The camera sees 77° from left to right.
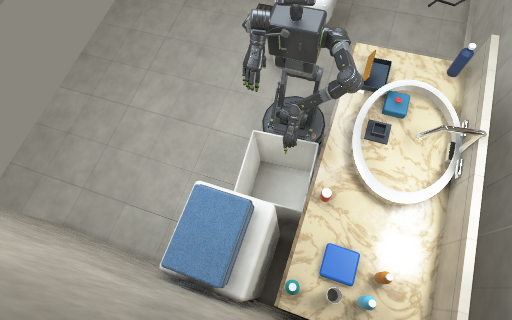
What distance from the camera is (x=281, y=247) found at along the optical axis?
2545mm

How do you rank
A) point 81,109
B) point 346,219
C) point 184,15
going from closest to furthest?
point 346,219 < point 81,109 < point 184,15

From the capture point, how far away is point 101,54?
3.481 m

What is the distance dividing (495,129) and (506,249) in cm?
83.2

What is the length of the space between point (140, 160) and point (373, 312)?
7.466ft

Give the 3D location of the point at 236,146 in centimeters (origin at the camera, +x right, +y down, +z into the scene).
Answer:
(-17.6, -12.2, 291.3)

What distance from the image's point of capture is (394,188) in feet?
5.675

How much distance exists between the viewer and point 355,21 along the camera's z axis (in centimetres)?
331.2

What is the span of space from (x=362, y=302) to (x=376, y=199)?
53.7cm

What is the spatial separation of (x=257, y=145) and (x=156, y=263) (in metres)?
1.182

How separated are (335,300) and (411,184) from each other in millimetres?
731

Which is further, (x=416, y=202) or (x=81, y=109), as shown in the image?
(x=81, y=109)

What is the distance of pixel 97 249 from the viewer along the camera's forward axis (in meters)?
1.816

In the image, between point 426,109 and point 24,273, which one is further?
point 426,109

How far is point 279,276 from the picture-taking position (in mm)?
2466

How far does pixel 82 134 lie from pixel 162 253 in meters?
1.456

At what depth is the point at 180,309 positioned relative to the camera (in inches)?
36.87

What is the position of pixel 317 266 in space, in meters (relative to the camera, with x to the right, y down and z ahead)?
(0.310, 0.536, 1.621)

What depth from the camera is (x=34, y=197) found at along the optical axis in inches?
114.95

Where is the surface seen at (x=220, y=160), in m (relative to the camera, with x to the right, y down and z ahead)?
(-0.317, 0.004, 2.877)

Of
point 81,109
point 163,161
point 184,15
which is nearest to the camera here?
point 163,161

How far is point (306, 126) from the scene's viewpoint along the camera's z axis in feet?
8.670

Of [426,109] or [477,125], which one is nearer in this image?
[477,125]
